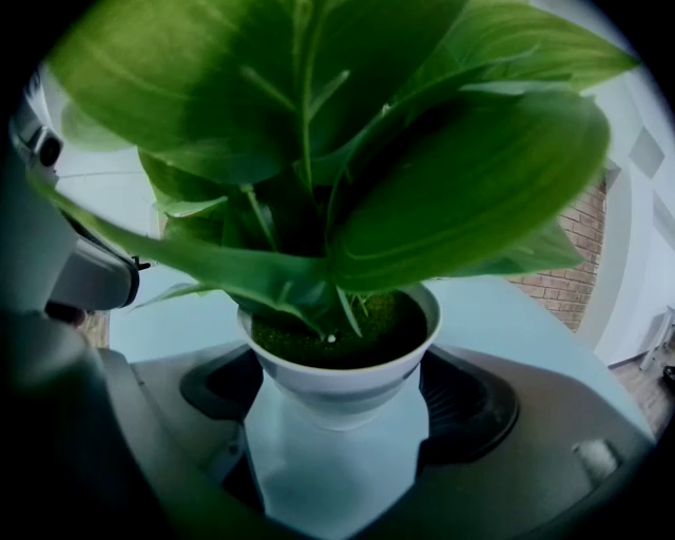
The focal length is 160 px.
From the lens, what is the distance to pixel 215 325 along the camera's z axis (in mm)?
182

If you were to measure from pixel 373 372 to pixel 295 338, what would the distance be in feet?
0.187

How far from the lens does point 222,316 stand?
0.201 m

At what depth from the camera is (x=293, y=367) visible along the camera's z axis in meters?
0.060

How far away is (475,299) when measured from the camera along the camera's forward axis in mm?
248

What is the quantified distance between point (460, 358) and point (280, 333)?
11.0cm

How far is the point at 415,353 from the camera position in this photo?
67 millimetres

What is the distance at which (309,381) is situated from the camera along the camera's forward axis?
0.063m

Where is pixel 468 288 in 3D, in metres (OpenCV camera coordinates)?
(0.281, 0.047, 0.292)

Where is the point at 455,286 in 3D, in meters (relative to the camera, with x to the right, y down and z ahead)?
(0.252, 0.042, 0.304)

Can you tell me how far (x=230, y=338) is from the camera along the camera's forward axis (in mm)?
164

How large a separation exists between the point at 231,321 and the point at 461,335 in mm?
309

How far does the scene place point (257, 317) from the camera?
0.097 m
